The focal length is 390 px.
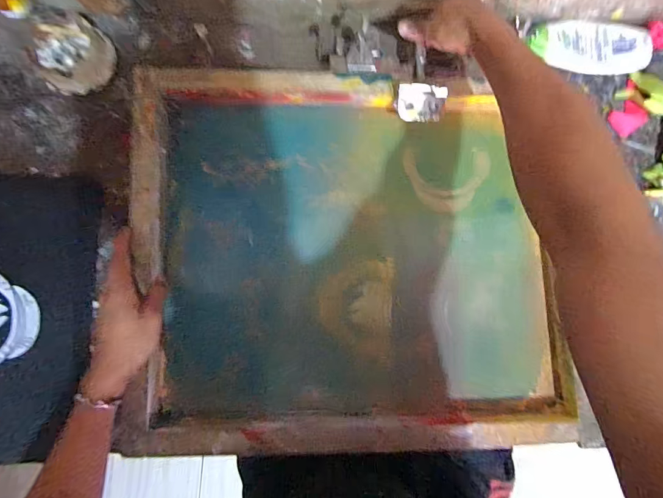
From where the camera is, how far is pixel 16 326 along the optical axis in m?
0.453

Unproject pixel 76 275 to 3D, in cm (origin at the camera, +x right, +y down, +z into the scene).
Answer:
(-31.2, 3.3, 47.6)

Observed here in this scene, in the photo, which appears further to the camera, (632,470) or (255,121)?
(255,121)

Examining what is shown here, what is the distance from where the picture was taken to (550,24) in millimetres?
537

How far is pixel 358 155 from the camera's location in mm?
508

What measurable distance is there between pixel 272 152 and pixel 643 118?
0.513m

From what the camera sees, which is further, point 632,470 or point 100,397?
point 100,397

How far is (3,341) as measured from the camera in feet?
1.499

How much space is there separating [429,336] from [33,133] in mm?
571

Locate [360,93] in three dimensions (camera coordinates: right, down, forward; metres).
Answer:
(0.038, -0.200, 0.496)

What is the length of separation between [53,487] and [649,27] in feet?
2.872

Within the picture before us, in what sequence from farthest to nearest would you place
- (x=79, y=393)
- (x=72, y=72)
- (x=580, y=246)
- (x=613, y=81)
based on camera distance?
1. (x=613, y=81)
2. (x=72, y=72)
3. (x=79, y=393)
4. (x=580, y=246)

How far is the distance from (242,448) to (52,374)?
0.243m

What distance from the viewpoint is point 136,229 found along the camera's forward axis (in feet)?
1.510

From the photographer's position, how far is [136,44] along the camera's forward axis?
0.520 meters

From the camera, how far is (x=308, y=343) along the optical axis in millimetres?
482

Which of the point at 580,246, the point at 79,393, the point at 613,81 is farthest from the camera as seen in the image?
the point at 613,81

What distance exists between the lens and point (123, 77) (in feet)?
1.675

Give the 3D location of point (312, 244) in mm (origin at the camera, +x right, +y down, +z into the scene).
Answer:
(-24, -6, 504)

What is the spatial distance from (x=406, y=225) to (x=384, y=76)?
0.194 meters

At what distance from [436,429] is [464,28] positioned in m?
0.447

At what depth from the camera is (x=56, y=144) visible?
50.0 centimetres
